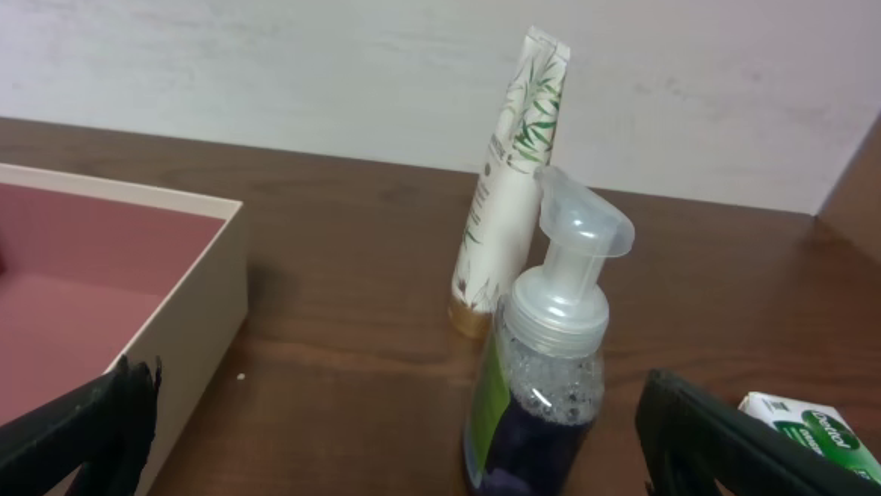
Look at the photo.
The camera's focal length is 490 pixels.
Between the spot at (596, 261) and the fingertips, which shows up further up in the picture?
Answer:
the spot at (596, 261)
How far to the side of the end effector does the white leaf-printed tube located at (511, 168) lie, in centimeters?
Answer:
right: 6.8 centimeters
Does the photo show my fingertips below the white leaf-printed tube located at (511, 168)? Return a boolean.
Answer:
true
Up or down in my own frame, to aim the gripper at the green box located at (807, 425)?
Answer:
down
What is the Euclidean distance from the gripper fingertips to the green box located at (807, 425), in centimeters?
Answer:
31.5 centimeters
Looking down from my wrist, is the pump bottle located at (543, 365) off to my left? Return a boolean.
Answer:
false
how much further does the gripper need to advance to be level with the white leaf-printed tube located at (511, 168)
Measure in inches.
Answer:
8.2 inches
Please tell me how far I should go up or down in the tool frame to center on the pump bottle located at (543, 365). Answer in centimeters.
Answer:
down: 5.8 centimeters
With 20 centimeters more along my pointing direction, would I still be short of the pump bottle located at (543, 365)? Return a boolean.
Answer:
false
